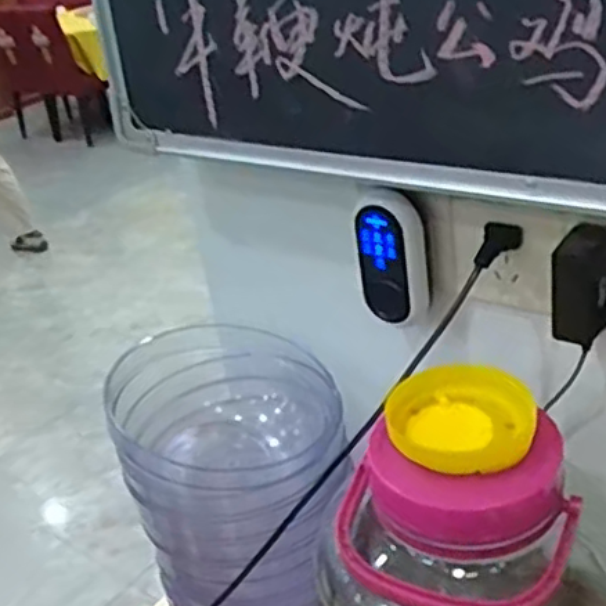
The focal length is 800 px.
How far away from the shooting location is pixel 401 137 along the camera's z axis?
0.520 metres

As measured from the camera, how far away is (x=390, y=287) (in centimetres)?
61.4

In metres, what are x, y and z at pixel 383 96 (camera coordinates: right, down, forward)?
(0.052, -0.133, 0.515)

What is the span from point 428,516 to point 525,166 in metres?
0.223

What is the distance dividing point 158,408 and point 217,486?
129 mm

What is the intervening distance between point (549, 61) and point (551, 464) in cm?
24.0

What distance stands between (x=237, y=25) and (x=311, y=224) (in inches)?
11.60

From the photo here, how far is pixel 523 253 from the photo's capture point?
573 mm

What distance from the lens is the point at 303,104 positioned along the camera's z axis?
555 mm

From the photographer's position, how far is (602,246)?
500mm

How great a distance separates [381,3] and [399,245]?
0.580 feet

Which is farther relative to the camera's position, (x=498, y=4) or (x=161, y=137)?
(x=161, y=137)

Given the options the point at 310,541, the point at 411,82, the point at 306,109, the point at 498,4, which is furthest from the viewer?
the point at 310,541

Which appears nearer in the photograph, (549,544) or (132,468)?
(549,544)

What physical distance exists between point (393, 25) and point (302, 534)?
380mm

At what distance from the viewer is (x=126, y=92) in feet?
2.209

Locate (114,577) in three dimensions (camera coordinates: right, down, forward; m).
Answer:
(-0.456, 0.663, 1.915)

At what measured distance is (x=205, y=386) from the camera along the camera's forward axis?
2.515ft

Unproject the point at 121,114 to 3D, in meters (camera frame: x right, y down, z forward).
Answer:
(-0.155, -0.161, 0.682)

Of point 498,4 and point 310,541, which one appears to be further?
point 310,541

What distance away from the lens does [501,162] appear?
0.488 meters

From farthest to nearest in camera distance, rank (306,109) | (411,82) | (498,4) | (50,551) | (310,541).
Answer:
1. (50,551)
2. (310,541)
3. (306,109)
4. (411,82)
5. (498,4)

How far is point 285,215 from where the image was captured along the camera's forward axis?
81.9 centimetres
